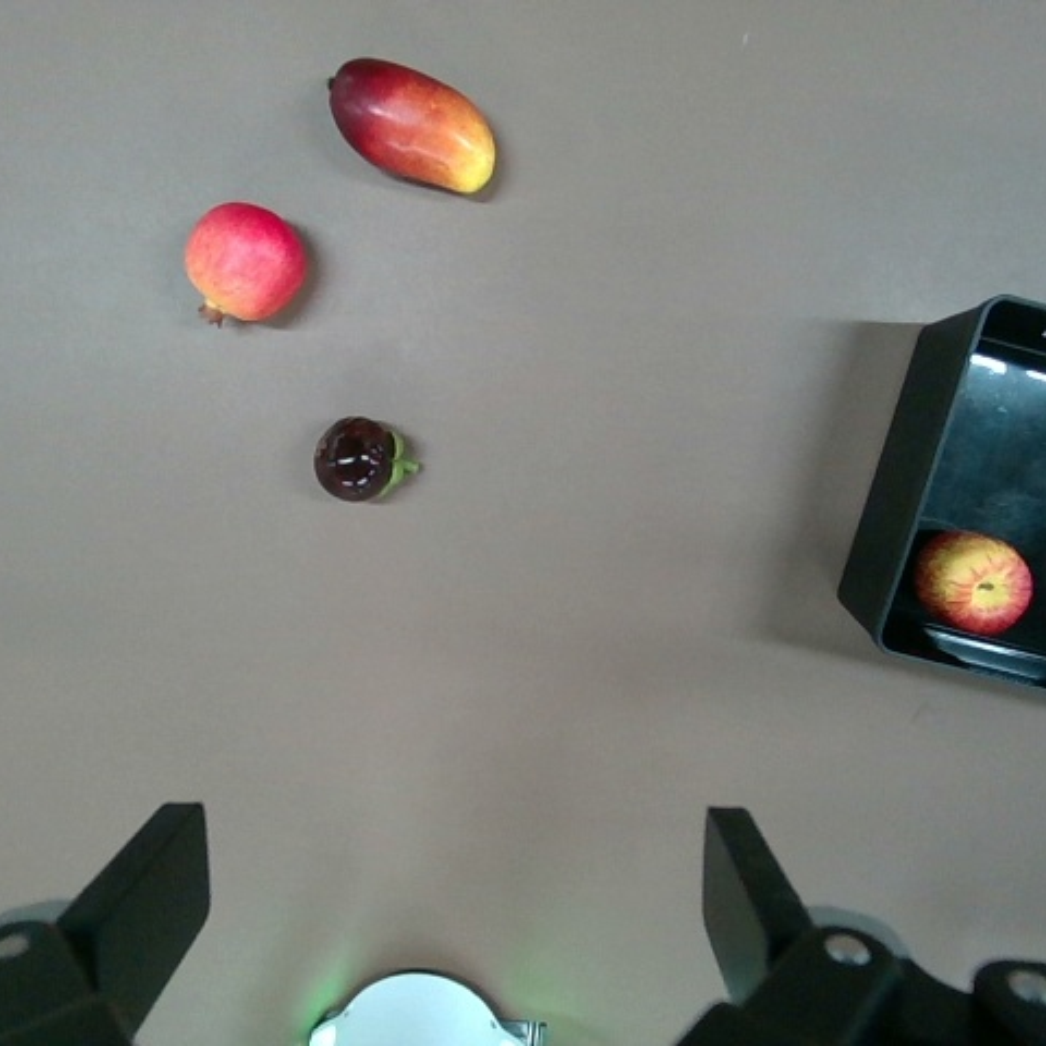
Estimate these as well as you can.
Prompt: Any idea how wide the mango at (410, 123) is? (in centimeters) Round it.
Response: Approx. 7 cm.

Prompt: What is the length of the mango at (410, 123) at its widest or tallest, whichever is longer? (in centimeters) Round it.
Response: Approx. 12 cm.

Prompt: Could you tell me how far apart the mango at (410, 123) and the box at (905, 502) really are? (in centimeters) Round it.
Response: Approx. 42 cm.

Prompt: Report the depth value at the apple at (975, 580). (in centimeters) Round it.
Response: Approx. 59 cm.

